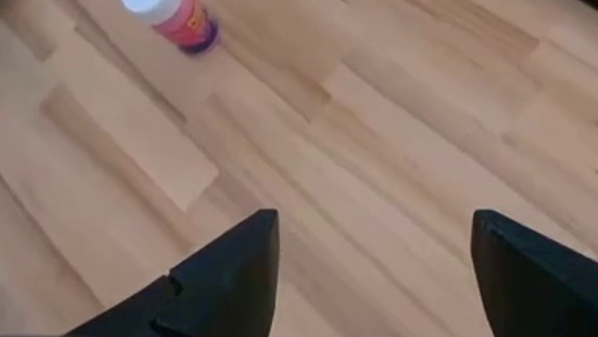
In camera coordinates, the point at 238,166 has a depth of 39.0 cm.
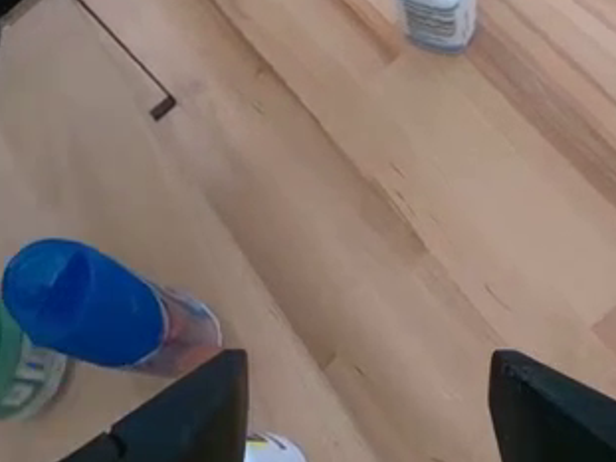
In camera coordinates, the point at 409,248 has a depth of 45.0 cm.
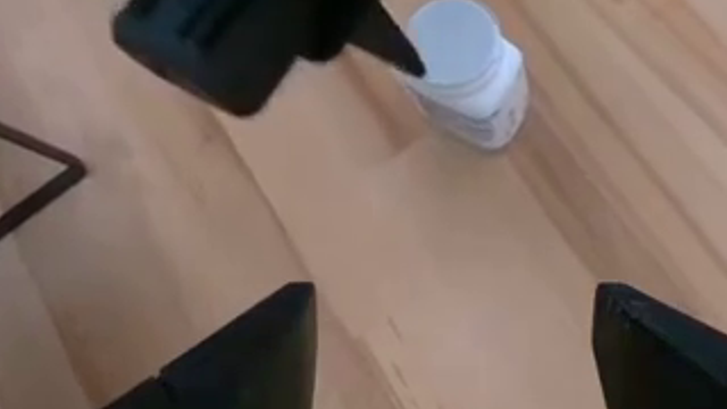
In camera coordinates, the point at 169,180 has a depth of 41.6 cm.
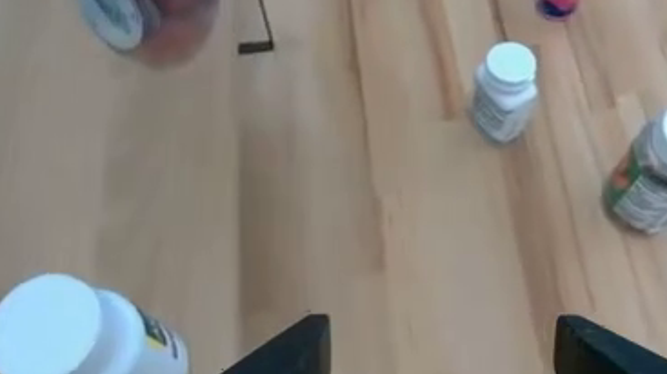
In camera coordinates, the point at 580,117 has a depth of 52.9 cm.
